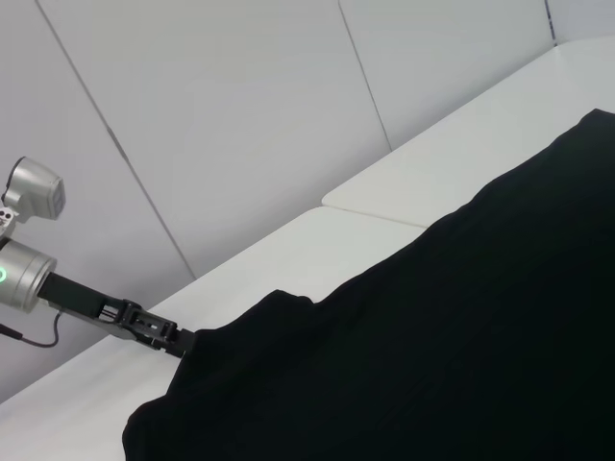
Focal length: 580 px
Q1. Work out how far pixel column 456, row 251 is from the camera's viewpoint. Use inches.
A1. 22.7in

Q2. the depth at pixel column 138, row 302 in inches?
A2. 32.3in

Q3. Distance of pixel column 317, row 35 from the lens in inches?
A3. 33.9in

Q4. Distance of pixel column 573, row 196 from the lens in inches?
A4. 22.9in

